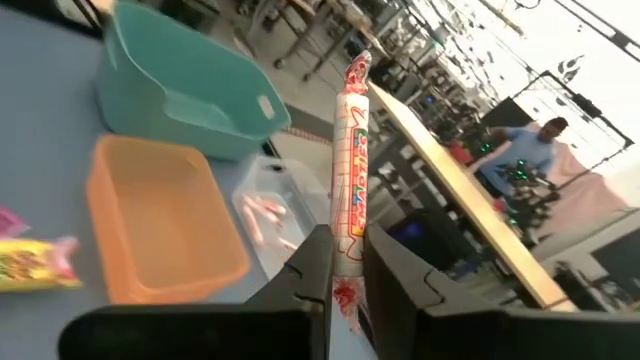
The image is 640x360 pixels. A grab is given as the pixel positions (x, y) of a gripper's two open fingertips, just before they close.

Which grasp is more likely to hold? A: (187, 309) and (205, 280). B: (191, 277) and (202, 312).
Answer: B

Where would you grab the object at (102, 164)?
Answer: [[74, 233], [133, 225]]

